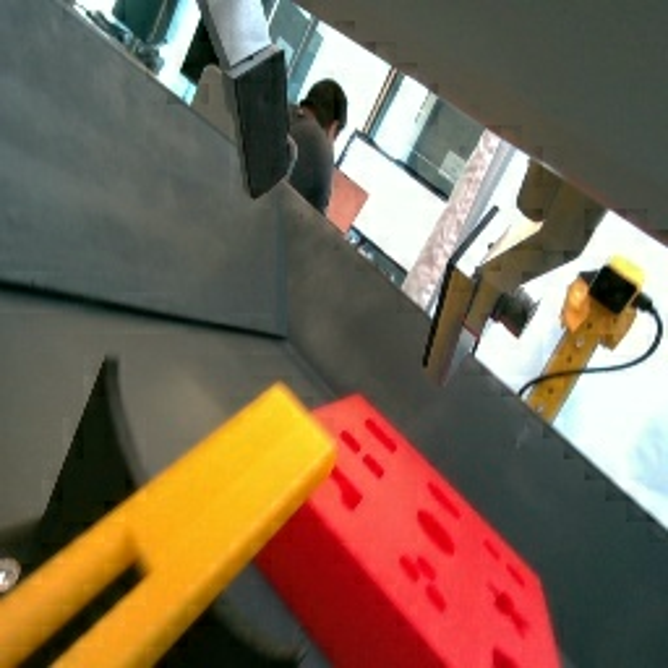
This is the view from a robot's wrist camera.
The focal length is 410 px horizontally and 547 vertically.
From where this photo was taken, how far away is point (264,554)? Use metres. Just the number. 0.254
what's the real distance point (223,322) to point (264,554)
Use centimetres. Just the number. 28.0
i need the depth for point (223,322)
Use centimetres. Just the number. 49.4
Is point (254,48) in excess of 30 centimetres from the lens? Nope.
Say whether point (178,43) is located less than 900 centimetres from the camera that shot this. Yep.
